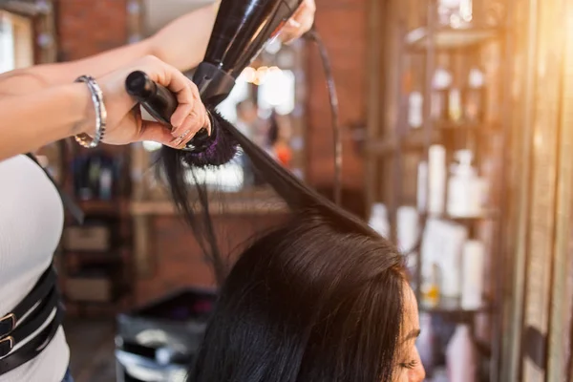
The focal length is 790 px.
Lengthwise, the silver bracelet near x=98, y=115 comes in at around 72 mm.
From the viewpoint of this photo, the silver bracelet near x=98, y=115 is 824 mm away.
